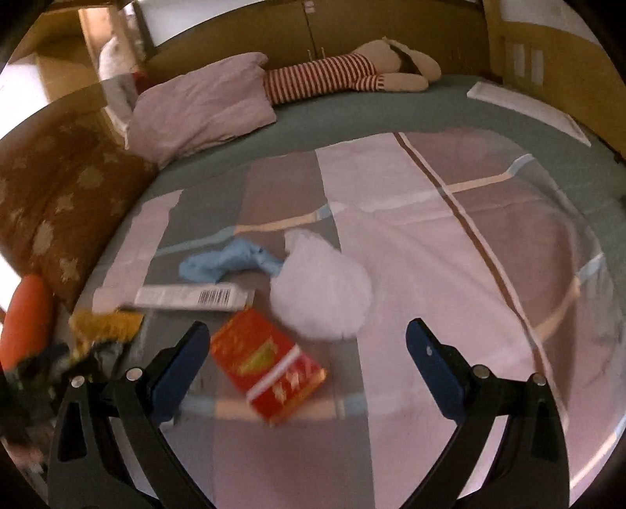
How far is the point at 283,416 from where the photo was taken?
140 mm

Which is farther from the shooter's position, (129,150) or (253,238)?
(129,150)

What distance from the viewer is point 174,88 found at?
60.0 centimetres

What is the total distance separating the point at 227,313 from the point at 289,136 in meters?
0.43

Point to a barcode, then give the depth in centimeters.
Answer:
(214,297), 19.7 centimeters

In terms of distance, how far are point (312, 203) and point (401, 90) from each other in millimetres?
632

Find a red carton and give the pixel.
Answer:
[265, 372]

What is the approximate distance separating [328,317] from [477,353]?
0.12m

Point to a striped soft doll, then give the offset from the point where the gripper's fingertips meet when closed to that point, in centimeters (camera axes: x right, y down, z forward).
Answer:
(333, 74), offset (7.6, -65.8, 53.3)

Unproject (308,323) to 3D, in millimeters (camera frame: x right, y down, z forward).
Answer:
(-1, 46, 159)

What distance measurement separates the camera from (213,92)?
22.72 inches

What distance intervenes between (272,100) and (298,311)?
0.78 metres

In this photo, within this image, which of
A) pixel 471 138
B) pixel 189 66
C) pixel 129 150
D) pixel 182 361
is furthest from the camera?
pixel 189 66

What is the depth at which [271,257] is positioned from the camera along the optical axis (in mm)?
234

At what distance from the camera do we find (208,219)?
0.34 m

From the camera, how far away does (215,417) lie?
0.16m

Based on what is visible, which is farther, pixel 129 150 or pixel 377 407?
pixel 129 150

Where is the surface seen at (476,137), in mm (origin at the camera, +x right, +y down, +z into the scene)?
(290, -205, 310)

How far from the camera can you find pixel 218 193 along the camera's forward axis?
38.8 centimetres

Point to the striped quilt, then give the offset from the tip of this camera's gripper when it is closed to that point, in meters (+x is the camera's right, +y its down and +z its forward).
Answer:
(429, 274), offset (0.108, -0.019, 0.073)

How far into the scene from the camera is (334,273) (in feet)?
0.52
